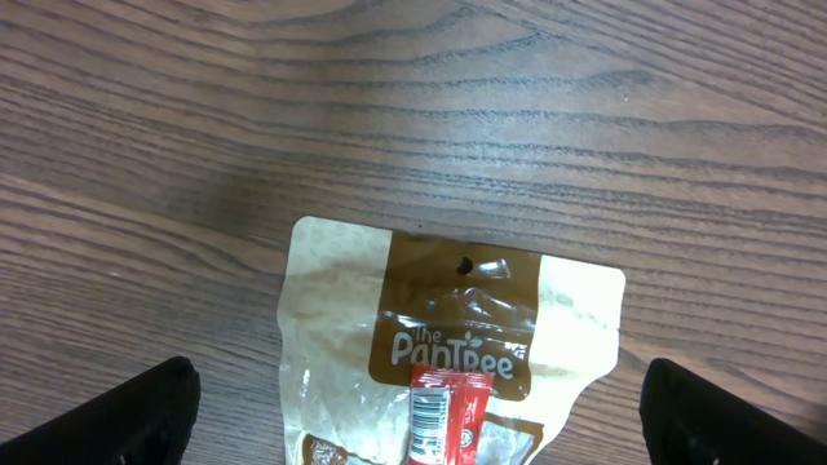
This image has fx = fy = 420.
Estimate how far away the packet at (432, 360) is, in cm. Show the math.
True span ≈ 14.1 cm
Edges: (282, 337), (585, 385)
Span in the image = sqrt((585 - 282)^2 + (385 - 337)^2) = 307 px
Distance = focal length * true span / span in the image = 420 * 14.1 / 307 = 19.3 cm
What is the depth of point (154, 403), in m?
0.08
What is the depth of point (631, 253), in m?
0.20
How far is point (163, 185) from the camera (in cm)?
18.1
